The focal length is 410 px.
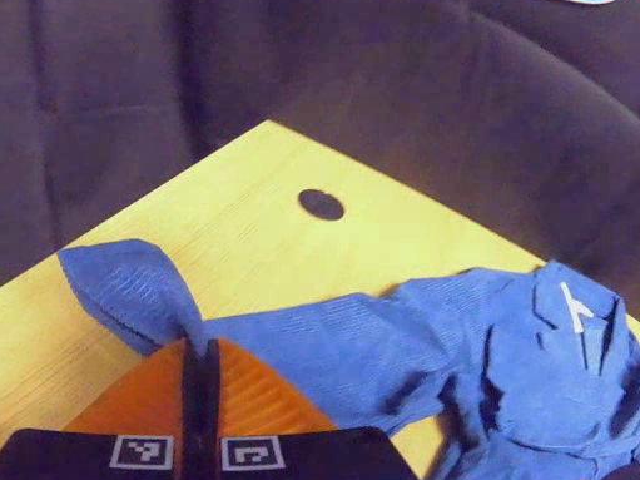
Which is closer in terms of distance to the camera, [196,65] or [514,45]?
[514,45]

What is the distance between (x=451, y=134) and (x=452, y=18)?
0.547ft

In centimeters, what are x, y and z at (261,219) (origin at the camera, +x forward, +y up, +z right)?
(39.6, 2.3, -5.8)

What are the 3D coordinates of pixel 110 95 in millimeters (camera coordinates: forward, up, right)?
(526, 259, -318)

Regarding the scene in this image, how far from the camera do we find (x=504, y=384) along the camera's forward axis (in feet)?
0.98

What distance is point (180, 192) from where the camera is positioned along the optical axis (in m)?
0.39

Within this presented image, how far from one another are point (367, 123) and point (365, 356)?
35.8 centimetres

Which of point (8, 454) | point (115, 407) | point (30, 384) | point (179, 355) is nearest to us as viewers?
point (8, 454)

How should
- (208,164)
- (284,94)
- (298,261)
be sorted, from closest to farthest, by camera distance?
1. (298,261)
2. (208,164)
3. (284,94)

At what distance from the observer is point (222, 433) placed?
8.7 cm

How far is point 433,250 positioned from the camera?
0.45 metres

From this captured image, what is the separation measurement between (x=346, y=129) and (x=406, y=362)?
0.37 meters

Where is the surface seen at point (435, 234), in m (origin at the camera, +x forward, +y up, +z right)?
(0.481, 0.004, 0.144)

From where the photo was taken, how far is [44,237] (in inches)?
24.29

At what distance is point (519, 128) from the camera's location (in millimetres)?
444

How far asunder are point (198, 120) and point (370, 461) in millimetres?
674

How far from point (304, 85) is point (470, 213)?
1.014 feet

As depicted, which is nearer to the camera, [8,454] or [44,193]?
[8,454]

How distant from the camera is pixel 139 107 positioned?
1.883ft

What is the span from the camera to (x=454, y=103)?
0.46m

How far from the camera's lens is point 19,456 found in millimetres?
56

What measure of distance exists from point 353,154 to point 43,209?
0.54 m

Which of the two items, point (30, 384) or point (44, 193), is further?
point (44, 193)
